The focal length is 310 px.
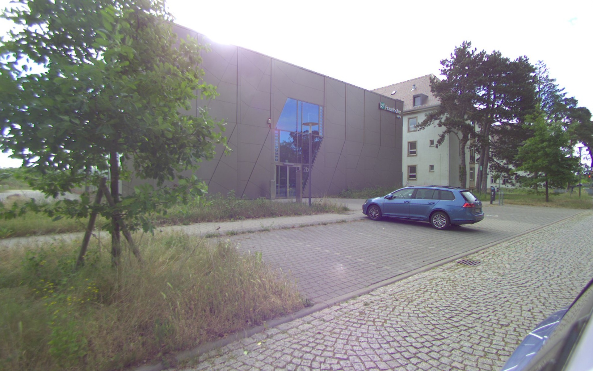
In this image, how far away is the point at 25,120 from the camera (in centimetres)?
328

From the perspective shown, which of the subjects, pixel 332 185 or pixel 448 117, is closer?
pixel 332 185

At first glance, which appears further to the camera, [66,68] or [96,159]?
[96,159]

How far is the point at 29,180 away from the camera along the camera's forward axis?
15.9ft

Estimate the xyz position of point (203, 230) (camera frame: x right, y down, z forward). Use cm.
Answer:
(-260, 138, 902)

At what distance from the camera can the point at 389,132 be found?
1252 inches

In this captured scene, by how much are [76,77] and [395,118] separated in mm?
32308

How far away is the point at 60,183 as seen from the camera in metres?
5.23

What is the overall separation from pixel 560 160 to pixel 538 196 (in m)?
5.96

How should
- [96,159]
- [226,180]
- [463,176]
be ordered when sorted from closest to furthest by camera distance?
[96,159], [226,180], [463,176]

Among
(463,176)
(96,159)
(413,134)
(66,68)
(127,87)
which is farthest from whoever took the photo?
(413,134)

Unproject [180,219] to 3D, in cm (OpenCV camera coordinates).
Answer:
(-373, 122, 1025)

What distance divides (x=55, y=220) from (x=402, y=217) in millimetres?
10679

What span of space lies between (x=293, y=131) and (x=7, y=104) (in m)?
20.4

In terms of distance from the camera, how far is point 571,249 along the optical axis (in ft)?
23.9

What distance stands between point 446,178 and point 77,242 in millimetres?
43508

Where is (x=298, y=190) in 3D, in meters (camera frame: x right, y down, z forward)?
(0.36, 0.53, 19.32)

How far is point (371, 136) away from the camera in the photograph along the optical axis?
29712mm

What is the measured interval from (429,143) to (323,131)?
24.5 metres

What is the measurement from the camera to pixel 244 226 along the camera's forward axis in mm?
9993

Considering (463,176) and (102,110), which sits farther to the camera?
(463,176)

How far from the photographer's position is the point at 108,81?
333 centimetres

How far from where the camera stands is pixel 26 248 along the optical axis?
230 inches
